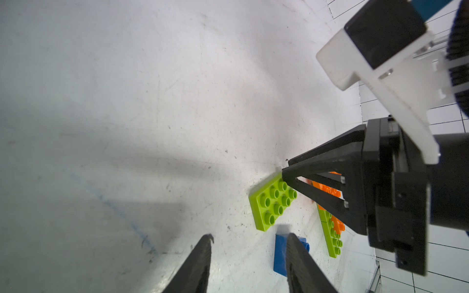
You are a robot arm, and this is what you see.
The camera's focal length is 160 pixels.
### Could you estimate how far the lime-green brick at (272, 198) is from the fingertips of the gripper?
about 7 cm

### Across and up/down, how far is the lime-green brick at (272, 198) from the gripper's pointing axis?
right by 3 cm, then down by 3 cm

